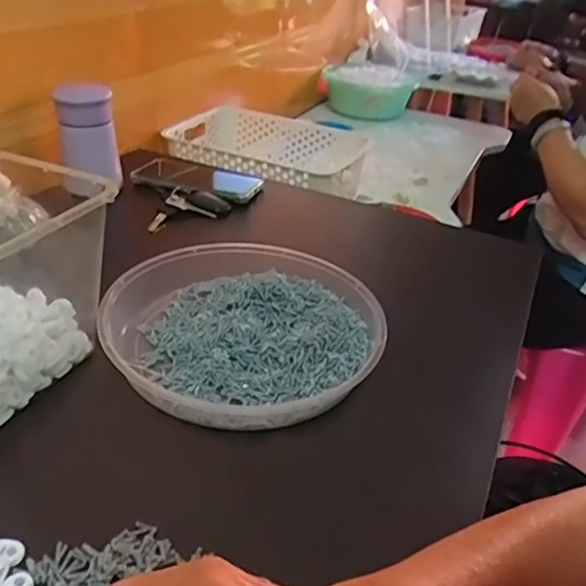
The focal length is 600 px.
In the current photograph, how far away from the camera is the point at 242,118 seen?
1.120 metres

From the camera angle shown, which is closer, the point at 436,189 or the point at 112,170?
the point at 112,170

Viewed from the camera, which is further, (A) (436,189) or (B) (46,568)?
(A) (436,189)

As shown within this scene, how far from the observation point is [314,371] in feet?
1.590

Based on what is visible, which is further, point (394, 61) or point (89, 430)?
point (394, 61)

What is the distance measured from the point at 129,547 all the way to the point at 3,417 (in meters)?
0.148

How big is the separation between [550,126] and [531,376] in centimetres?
48.9

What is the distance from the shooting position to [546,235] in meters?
1.155

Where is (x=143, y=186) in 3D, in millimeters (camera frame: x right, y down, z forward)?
(-199, -143, 807)

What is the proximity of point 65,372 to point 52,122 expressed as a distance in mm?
395

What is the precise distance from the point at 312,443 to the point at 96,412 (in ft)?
0.550

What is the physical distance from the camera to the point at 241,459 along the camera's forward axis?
0.428m

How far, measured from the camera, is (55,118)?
0.738m

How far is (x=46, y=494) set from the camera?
0.420 m

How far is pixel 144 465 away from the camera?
1.395 feet

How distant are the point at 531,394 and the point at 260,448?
97.4cm

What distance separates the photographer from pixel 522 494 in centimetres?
82.4

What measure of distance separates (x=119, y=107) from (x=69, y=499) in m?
0.722

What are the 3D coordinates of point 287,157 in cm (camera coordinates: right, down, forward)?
(-1.1, -25.9, 114.9)

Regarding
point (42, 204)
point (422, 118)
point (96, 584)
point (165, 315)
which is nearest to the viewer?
point (96, 584)

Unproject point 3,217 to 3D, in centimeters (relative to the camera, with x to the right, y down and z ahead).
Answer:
(-29.2, -7.7, 61.1)

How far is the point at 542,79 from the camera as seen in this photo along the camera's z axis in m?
1.170

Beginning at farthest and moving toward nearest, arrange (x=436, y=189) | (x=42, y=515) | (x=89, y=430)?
1. (x=436, y=189)
2. (x=89, y=430)
3. (x=42, y=515)
